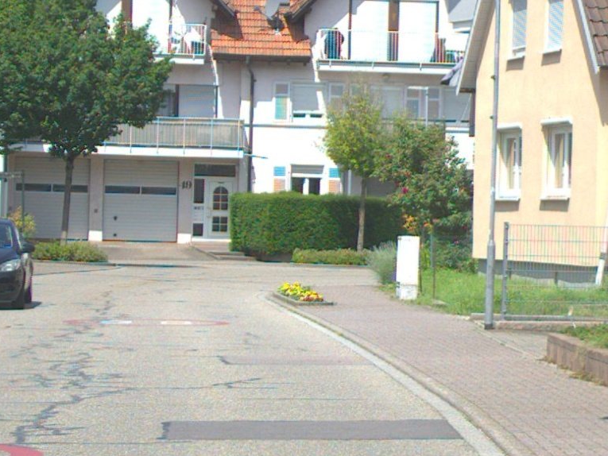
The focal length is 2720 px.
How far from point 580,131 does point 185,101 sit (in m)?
22.4

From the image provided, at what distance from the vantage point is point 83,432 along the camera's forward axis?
751 inches

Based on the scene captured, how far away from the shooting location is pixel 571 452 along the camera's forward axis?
688 inches

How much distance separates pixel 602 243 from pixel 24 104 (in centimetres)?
2560

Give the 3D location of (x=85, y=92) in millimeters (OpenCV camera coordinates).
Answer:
(-5685, -3505, 70837)

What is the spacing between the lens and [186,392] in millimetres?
23629

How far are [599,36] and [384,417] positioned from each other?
30.4 m

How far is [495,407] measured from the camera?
21359 millimetres

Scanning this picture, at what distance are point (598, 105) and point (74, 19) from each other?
25.4 meters

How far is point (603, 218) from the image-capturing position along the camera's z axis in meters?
49.7

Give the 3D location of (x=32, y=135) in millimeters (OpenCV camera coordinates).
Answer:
(-7491, -2537, 74928)

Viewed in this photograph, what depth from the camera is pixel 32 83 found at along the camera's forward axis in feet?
233

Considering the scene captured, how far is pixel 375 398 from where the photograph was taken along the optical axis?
23.2 m

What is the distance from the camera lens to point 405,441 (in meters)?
18.5

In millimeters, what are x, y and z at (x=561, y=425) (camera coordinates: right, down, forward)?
(1871, 1424, 19797)

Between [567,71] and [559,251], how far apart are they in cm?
344

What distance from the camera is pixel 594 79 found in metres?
50.3
